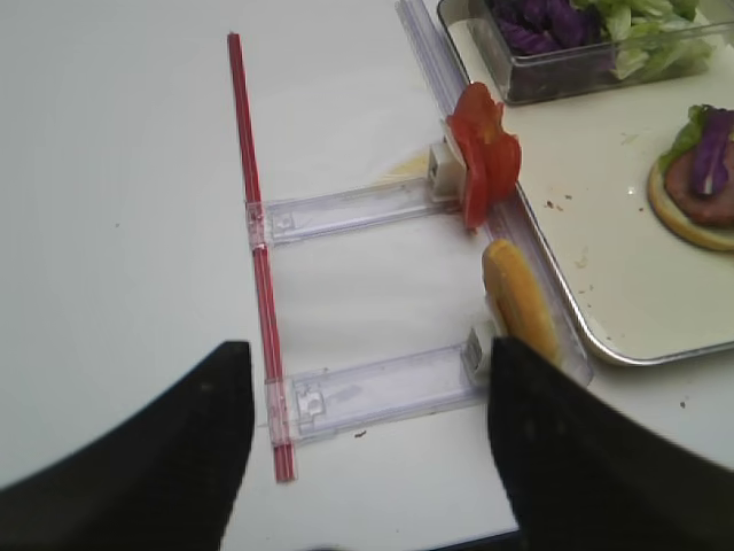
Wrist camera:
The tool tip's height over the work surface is 21 cm.
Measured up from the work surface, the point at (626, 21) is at 3 cm.
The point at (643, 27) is 3 cm above the work surface.
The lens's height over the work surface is 33 cm.
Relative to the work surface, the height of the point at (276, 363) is 0 cm.
